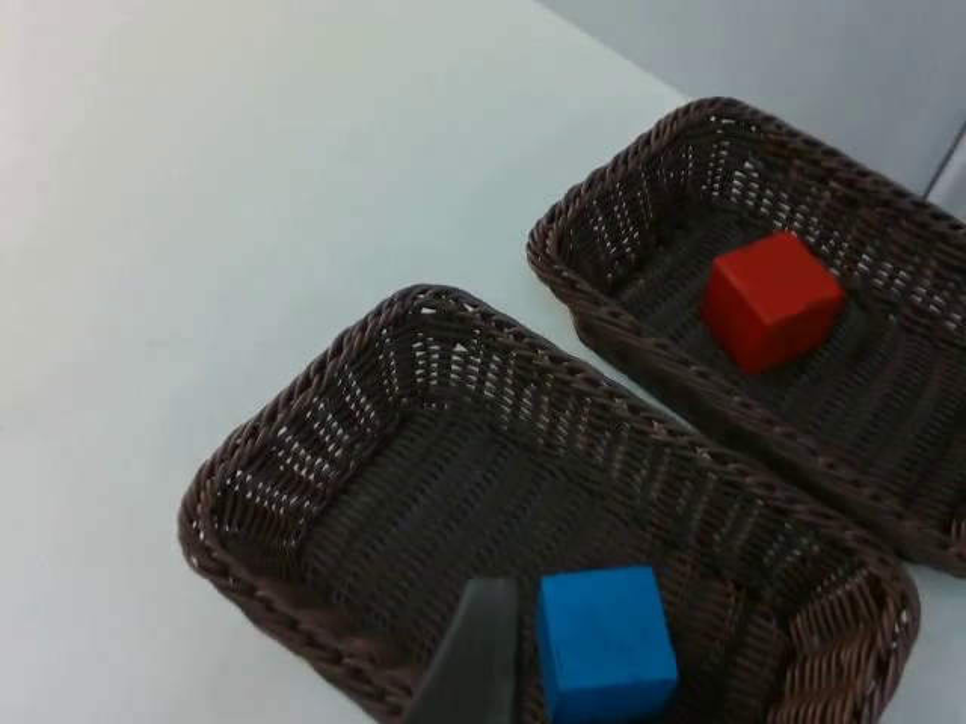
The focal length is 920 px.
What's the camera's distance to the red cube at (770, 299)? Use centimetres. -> Approximately 47.7 centimetres
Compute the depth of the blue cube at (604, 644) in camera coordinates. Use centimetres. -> Approximately 37.7 centimetres
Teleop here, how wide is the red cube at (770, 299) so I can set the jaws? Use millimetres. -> Approximately 67 millimetres
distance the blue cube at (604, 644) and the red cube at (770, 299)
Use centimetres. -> Approximately 20.6 centimetres
